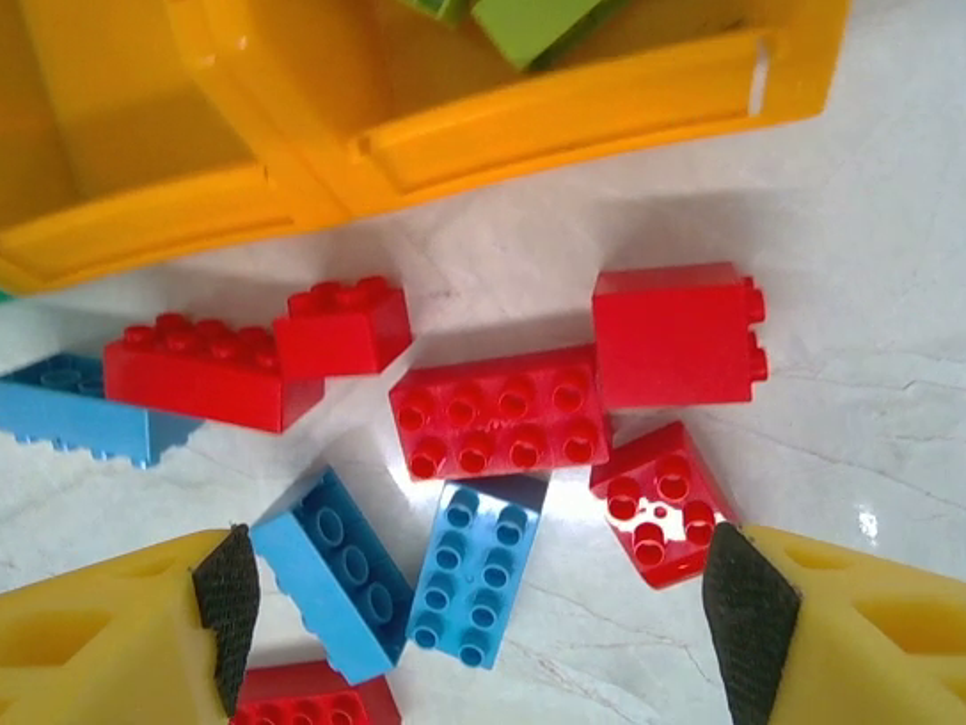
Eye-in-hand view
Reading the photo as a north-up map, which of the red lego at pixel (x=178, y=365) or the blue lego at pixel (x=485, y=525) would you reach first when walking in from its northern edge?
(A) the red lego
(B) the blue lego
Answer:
A
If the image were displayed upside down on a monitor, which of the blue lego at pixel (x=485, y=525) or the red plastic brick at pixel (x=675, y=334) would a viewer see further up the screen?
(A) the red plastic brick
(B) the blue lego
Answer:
B
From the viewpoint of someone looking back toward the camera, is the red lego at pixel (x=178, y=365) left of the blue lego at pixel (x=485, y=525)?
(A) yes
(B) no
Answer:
B
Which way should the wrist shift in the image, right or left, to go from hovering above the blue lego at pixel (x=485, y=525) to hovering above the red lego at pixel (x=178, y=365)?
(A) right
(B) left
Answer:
B
